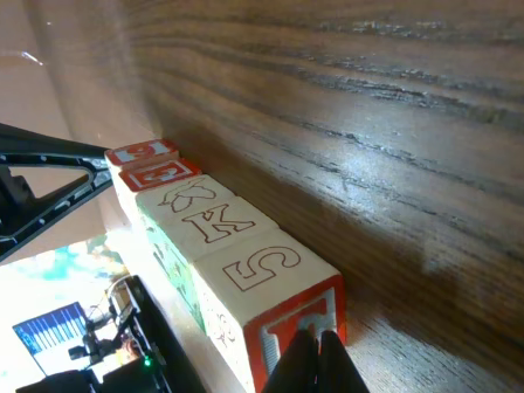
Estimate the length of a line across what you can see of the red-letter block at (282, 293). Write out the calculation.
Actual size ≈ 3.9 cm
Edge pixels: (210, 337), (330, 266)
Size in pixels = √((330 − 210)² + (337 − 266)²) = 139 px
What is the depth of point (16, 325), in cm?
229.2
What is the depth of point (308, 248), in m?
0.110
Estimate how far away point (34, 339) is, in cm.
234.1
